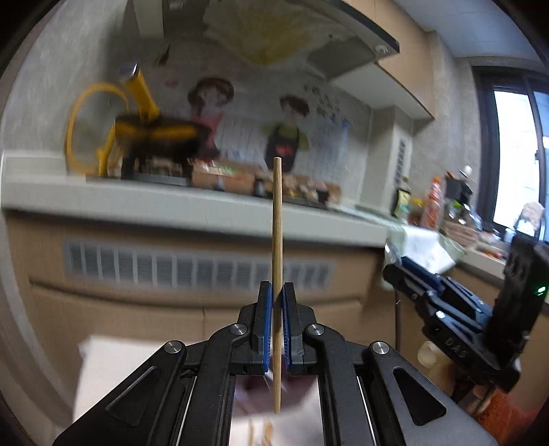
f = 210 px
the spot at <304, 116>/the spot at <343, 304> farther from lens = the spot at <304, 116>
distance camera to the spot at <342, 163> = 1.073 m
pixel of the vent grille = <192, 264>
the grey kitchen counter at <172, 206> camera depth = 0.287 m
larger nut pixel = can't see any larger nut
